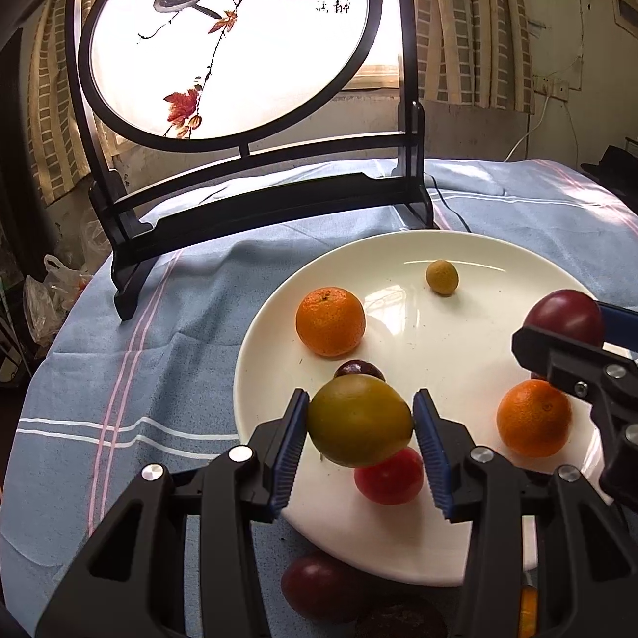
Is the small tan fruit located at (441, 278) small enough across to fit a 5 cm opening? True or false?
True.
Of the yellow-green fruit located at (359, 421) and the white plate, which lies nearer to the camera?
yellow-green fruit
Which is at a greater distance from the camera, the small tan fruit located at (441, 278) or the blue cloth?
blue cloth
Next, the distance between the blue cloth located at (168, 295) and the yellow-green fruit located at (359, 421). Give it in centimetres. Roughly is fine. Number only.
26
